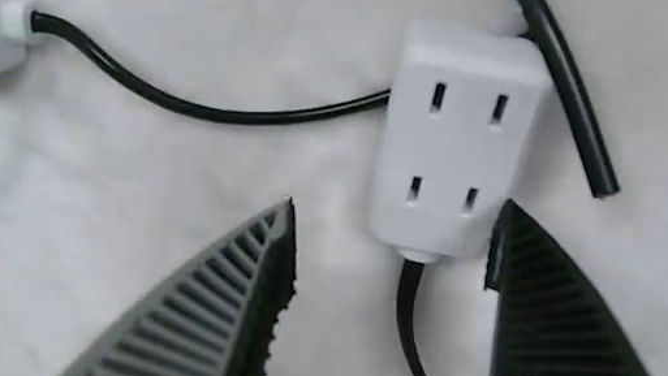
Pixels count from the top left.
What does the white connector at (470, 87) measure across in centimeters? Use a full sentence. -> The white connector at (470, 87) is approximately 2.9 centimetres in width.
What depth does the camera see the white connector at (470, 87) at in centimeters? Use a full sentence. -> The distance from the camera to the white connector at (470, 87) is 12.1 centimetres.
